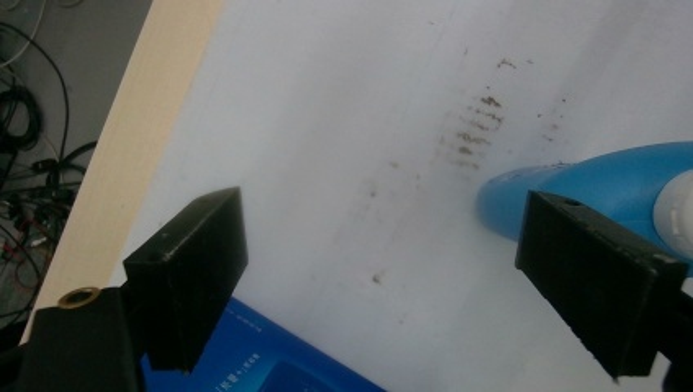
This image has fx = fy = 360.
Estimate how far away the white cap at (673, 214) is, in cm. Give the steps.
Physical span ≈ 2.4 cm
Opposite edges: (673, 178), (673, 249)
Span in the image = 249 − 178 = 71 px
Distance = focal length × physical span ÷ span in the image = 360 × 2.4 ÷ 71 = 12.2 cm
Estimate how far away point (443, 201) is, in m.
0.303
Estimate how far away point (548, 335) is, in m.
0.289
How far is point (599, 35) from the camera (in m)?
0.278
